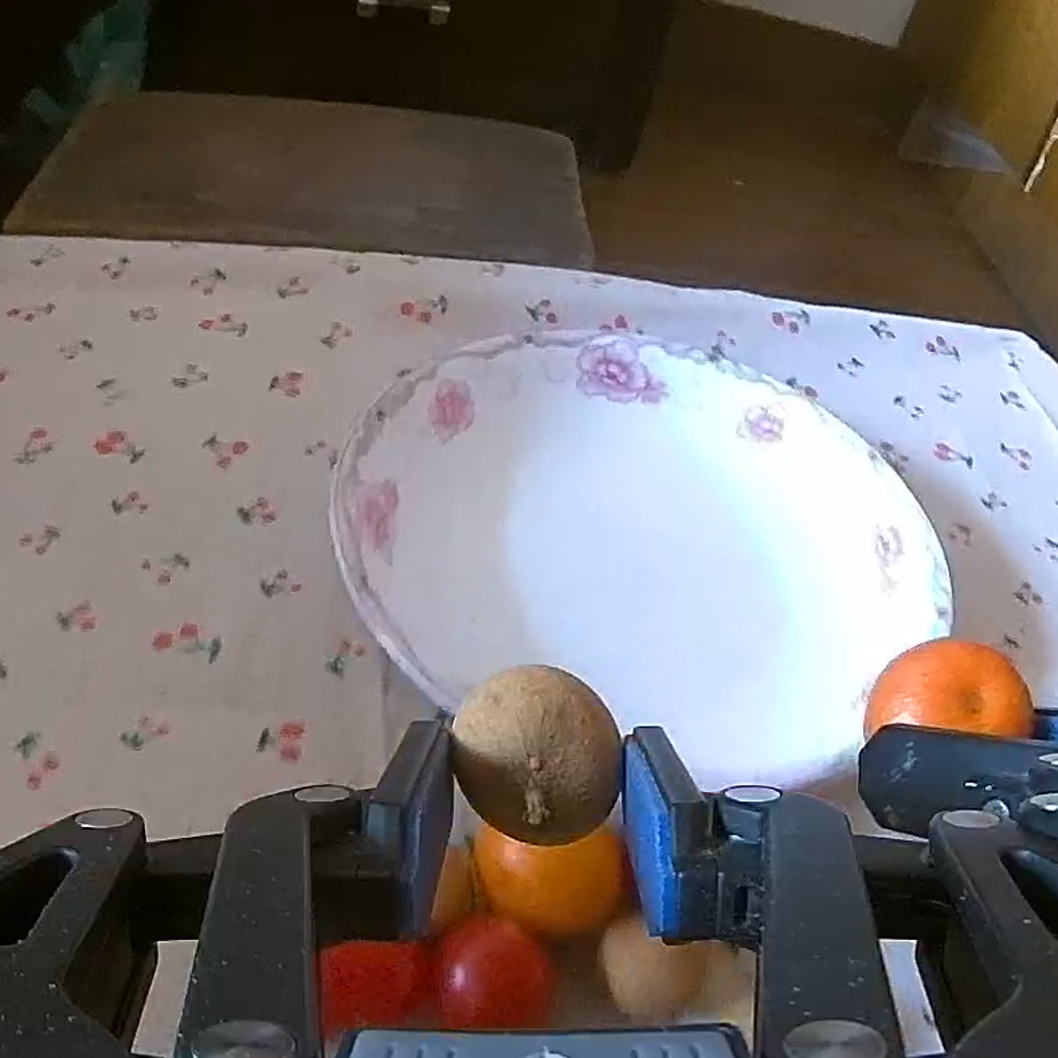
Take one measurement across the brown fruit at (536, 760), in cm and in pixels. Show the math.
Physical span ≈ 2.7 cm
Opposite edges: (536, 666), (536, 845)
Span in pixels = 845 - 666 = 179 px
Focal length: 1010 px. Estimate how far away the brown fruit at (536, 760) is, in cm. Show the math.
Distance = focal length · physical span / span in pixels = 1010 · 2.7 / 179 = 15.2 cm
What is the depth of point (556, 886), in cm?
21.1
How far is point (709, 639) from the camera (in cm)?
29.5
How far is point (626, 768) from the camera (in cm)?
14.2
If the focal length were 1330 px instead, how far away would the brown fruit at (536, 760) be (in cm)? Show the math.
Distance = focal length · physical span / span in pixels = 1330 · 2.7 / 179 = 20.1 cm
